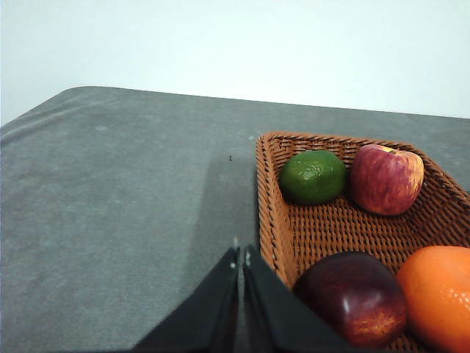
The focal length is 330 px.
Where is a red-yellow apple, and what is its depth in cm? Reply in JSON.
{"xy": [387, 176], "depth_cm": 32.7}
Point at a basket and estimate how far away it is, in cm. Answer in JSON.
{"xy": [297, 234], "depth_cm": 32.3}
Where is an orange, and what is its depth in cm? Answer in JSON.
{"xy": [433, 277], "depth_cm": 21.3}
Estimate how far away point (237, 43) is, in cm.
66.9
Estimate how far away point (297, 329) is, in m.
0.074
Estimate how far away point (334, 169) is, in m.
0.349
